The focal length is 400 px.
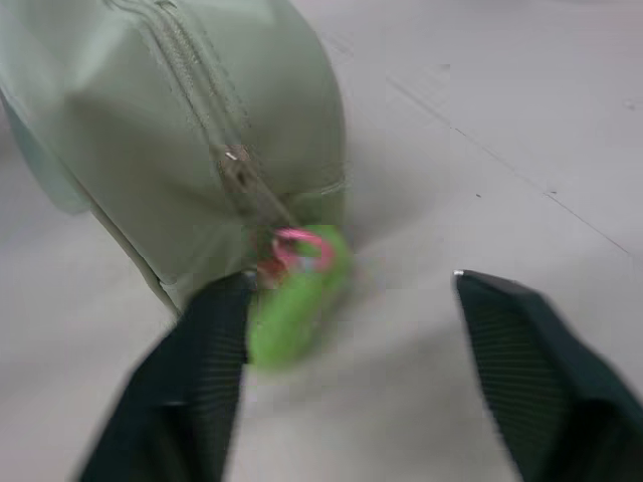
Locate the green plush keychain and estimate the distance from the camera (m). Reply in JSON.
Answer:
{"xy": [296, 307], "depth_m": 0.153}

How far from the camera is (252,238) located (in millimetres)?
144

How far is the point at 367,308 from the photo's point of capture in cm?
19.7

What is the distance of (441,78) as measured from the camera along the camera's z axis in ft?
1.095

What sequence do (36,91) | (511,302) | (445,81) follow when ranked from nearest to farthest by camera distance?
(511,302) → (36,91) → (445,81)

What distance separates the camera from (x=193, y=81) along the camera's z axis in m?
0.113

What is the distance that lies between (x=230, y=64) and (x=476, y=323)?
98 mm

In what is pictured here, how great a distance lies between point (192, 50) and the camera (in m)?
0.113

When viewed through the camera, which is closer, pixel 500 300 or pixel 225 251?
pixel 500 300

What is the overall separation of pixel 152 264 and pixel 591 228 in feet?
0.815

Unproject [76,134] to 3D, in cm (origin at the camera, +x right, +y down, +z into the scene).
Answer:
(-6.3, -2.8, 10.3)

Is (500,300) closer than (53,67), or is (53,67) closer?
(500,300)

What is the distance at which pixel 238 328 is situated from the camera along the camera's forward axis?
87 mm

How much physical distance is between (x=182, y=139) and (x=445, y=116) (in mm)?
248

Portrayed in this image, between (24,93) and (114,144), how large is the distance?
2.5 centimetres

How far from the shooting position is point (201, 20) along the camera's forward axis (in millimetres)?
115

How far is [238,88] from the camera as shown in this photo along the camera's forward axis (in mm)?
117

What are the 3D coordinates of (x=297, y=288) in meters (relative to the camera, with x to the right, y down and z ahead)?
(-0.007, 0.018, 0.153)
